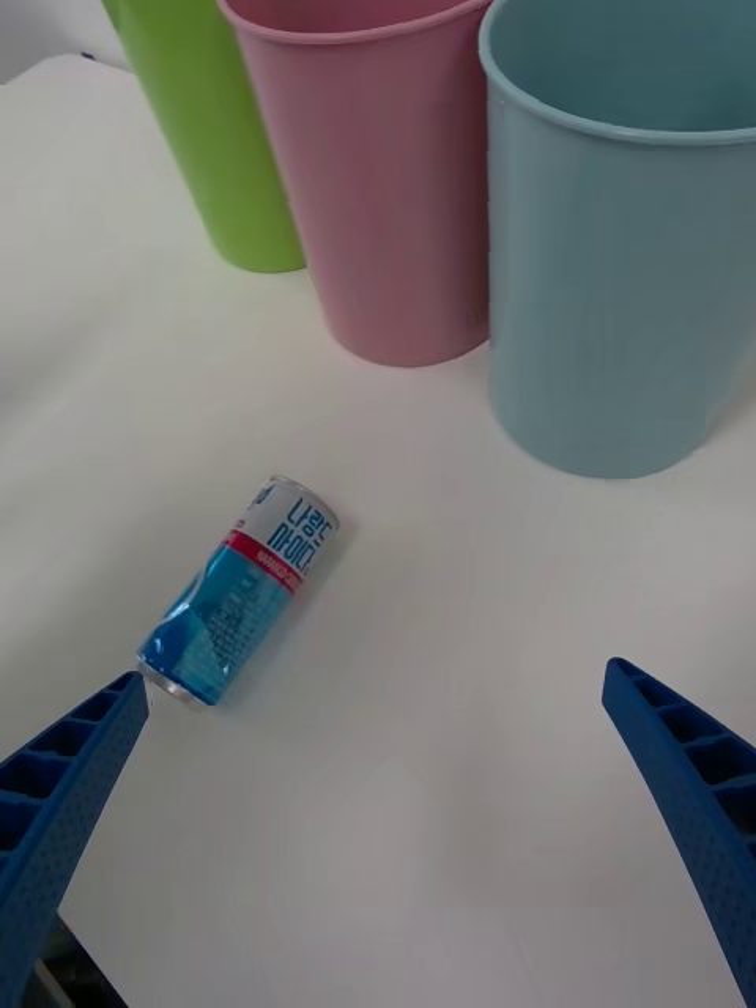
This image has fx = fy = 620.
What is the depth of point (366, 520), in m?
0.40
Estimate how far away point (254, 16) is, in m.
0.35
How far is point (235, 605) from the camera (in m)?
0.34
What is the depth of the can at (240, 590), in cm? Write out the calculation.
Physical span ≈ 13.1 cm
Endpoints: (167, 690), (312, 493)
Span in pixels = sqrt((312 - 167)^2 + (690 - 493)^2) = 245 px
Distance = focal length * physical span / span in pixels = 620 * 13.1 / 245 = 33.2 cm
